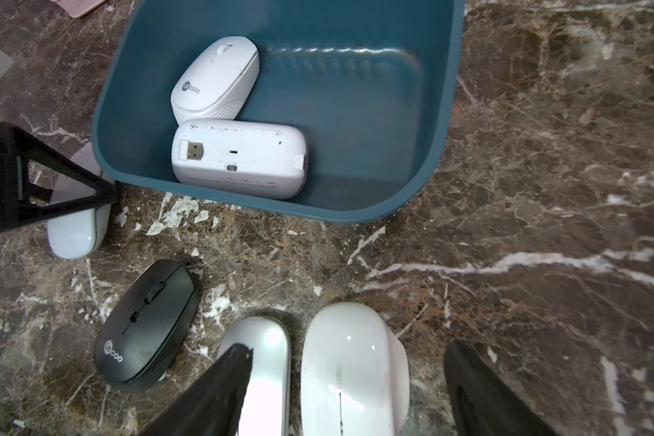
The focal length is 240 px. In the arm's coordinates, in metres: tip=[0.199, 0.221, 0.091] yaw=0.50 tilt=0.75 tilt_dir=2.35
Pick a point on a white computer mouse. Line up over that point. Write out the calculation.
White computer mouse: at (354, 373)
Spot straight below the gripper: (367, 332)
Offset right in the image ~ -0.007 m
Offset up in the image ~ -0.020 m
Image right, in the arm's axes = (cos(yaw), sin(yaw)) = (cos(0.50), sin(0.50)) = (0.878, 0.479)
Image up, in the arm's axes = (-sin(yaw), cos(yaw)) = (-0.479, 0.878)
Move = offset right * image right + offset up * image up = -0.007 * (0.878, 0.479) + (-0.020) * (-0.479, 0.878) = (0.003, -0.021) m
Goal = tip + move = (0.199, 0.221) + (0.003, -0.021) = (0.202, 0.200) m
Length of the move = sqrt(0.003**2 + (-0.021)**2) = 0.021 m
Lined up to begin with (within 0.02 m)? 0.021 >= 0.02, so no
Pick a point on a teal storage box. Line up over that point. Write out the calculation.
Teal storage box: at (359, 61)
Spot straight below the gripper: (367, 332)
Offset right in the image ~ -0.006 m
Offset up in the image ~ 0.202 m
Image right, in the arm's axes = (cos(yaw), sin(yaw)) = (cos(0.50), sin(0.50)) = (0.878, 0.479)
Image up, in the arm's axes = (-sin(yaw), cos(yaw)) = (-0.479, 0.878)
Move = offset right * image right + offset up * image up = -0.006 * (0.878, 0.479) + 0.202 * (-0.479, 0.878) = (-0.102, 0.174) m
Goal = tip + move = (0.199, 0.221) + (-0.102, 0.174) = (0.097, 0.395) m
Length of the move = sqrt((-0.102)**2 + 0.174**2) = 0.202 m
Lined up to begin with (within 0.02 m)? 0.202 >= 0.02, so no
